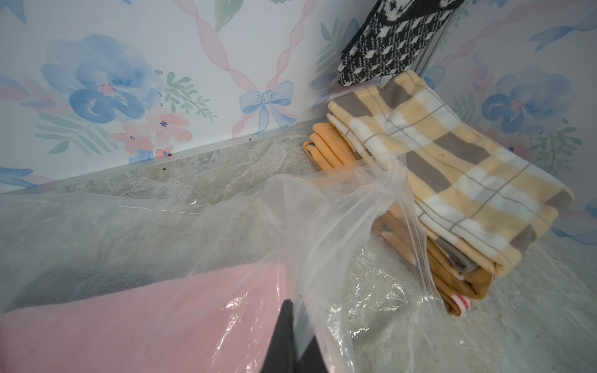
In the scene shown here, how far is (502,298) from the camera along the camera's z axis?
1.204ft

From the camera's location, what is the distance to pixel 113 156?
0.438 metres

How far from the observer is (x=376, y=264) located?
37.4 cm

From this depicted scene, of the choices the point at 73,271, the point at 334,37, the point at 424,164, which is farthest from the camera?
the point at 334,37

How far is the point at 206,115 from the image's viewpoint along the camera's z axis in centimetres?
47.4

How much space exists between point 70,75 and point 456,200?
26.55 inches

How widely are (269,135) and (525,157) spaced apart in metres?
0.647

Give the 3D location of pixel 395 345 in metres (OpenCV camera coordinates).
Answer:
(0.151, 0.216, 0.309)

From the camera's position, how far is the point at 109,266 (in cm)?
32.5

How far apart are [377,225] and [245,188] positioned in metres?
0.278

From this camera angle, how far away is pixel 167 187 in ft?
1.380

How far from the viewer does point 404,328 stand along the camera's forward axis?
1.059 feet

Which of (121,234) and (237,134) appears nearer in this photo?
(121,234)

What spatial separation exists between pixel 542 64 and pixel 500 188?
30.9 centimetres

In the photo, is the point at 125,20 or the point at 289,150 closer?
the point at 125,20

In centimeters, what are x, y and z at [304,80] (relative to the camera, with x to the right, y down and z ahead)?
(2.5, -26.2, 53.2)

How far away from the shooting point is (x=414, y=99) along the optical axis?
0.526 m

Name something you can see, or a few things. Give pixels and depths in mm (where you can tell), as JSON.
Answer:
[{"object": "yellow-grey plaid blanket", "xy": [452, 167], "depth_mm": 420}, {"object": "folded pink blanket", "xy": [129, 323]}, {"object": "black-and-white knitted blanket", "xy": [394, 38], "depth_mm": 438}]
